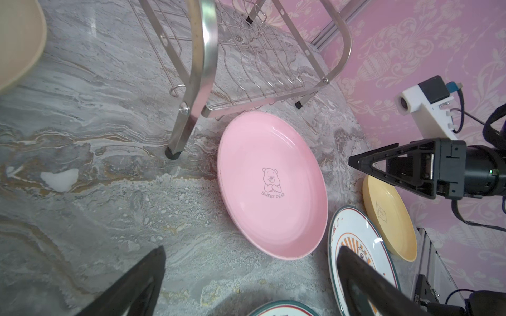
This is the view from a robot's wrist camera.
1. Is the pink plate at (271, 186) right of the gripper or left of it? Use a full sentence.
The side of the gripper that the pink plate at (271, 186) is on is the right.
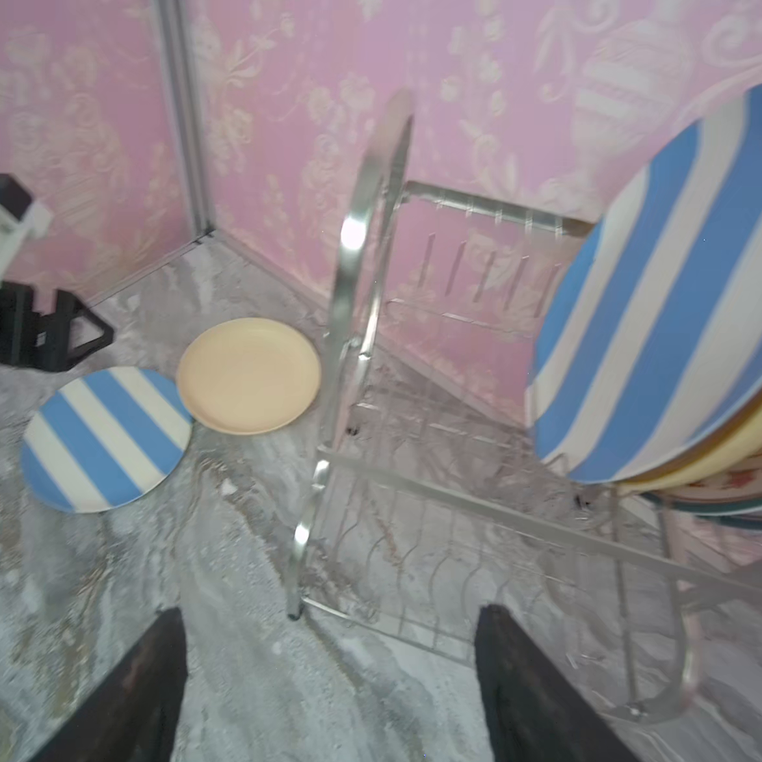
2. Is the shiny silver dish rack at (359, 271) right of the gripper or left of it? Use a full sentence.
The side of the gripper that the shiny silver dish rack at (359, 271) is on is the right.
